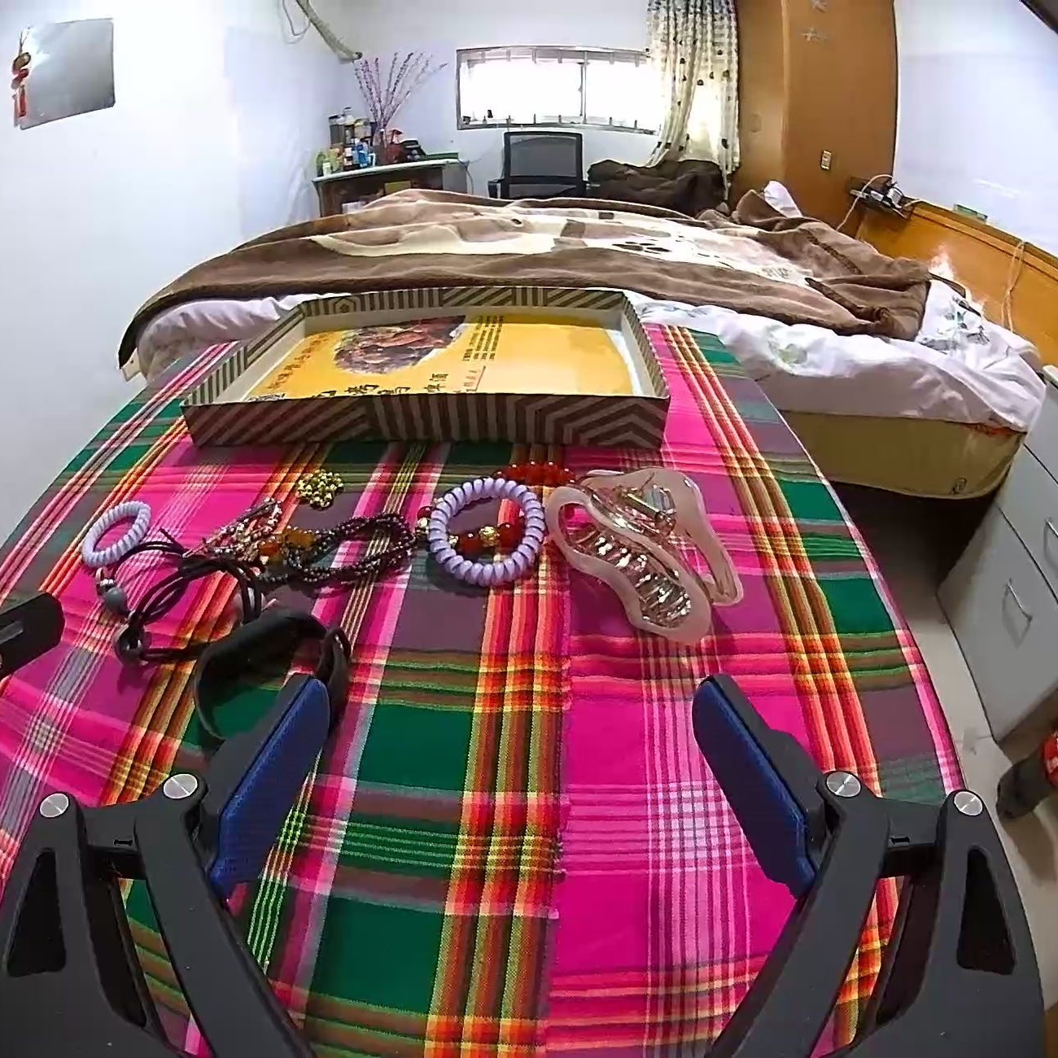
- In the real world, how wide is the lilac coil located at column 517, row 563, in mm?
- about 52 mm
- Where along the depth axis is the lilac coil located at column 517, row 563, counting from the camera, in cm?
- about 21.4 cm
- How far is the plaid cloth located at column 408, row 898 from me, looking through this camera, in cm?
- about 12.3 cm
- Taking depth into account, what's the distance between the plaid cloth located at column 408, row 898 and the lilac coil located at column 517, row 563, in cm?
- about 13.9 cm
